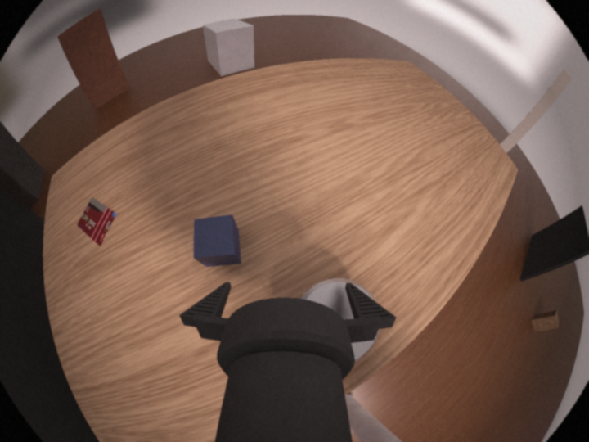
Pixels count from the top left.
Gripper needs to go left or right to reach the card? left
Lateral shift needed to align the end effector with the block? Measure in cm. Digits only. Count left as positive. 6.5
Which way is the spot at (x=430, y=194), left or right of the gripper jaws? right
Am I, at my fingertips, closer than 20 cm to the spot at (x=325, y=243)? yes
so is the spot at (x=189, y=157) left of the tool tip or what yes
If the hand keeps moving straight where it points, how far until the fingertips are level with the card? Measure in cm. Digits only. 6.2
